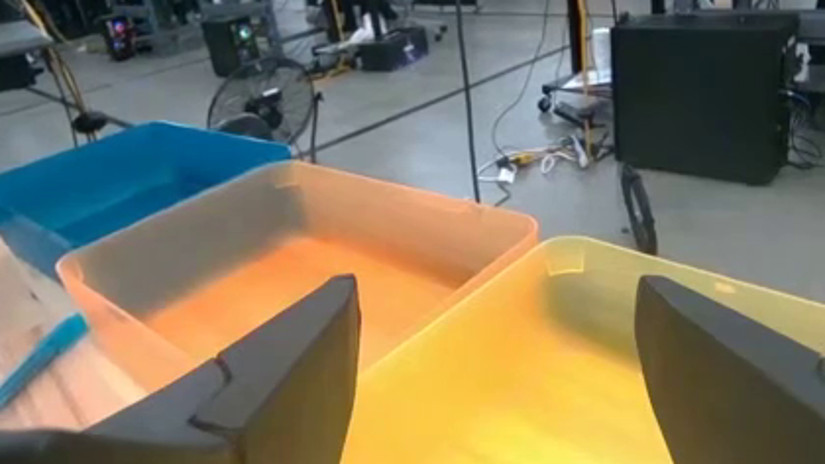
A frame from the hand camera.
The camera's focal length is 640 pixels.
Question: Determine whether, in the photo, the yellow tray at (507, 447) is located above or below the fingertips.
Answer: Below

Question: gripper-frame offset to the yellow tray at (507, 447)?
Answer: Right: 0.8 in, down: 6.3 in, forward: 5.6 in

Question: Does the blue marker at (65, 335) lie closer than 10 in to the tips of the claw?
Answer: No

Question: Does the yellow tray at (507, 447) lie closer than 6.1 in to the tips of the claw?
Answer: No

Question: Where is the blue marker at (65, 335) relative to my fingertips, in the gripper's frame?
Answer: Left: 10.6 in, down: 7.4 in, forward: 10.9 in

